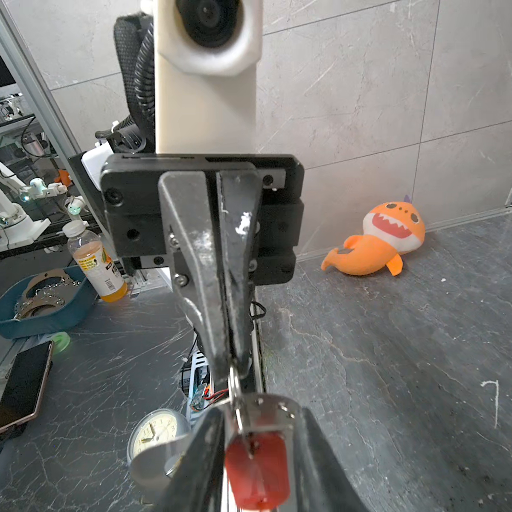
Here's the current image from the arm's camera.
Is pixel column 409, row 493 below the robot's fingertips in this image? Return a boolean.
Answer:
True
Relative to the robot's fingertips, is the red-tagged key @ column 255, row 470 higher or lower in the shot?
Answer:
Lower
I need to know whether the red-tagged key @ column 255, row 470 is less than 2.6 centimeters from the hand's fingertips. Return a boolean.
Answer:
True
